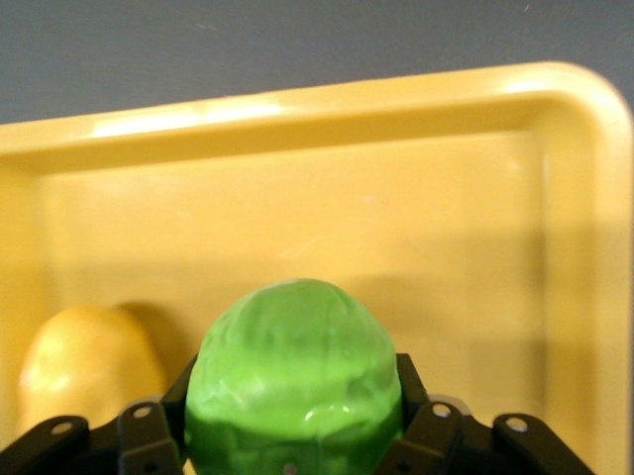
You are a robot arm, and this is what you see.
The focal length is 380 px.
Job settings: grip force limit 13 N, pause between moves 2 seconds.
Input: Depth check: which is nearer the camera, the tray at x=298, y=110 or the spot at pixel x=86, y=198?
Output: tray at x=298, y=110
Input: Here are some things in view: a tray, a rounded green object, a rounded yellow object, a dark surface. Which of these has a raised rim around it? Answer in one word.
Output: Tray
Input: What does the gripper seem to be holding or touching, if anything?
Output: A rounded, shiny green object
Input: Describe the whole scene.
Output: A black gripper is in front of a yellow tray with a raised rim, with a shiny, rounded green object between its fingers. A smooth, rounded yellow object sits in the tray to the left. The tray is on a dark grey surface.
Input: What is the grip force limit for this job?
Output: 13 N
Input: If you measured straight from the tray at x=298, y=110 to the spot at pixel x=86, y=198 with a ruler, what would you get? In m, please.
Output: 0.137
